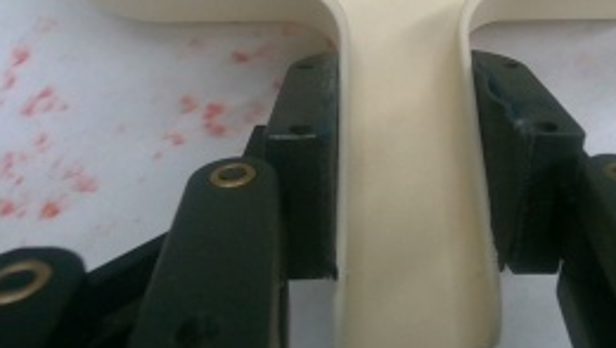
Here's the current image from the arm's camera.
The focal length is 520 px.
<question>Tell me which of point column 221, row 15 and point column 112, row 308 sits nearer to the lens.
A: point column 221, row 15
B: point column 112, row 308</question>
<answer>B</answer>
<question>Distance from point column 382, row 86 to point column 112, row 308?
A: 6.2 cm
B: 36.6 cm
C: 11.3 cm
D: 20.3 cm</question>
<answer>A</answer>
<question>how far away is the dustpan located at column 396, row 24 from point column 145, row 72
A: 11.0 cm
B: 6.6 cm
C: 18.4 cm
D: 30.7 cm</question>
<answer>B</answer>
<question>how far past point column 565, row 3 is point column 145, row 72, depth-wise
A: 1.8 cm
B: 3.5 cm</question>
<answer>B</answer>
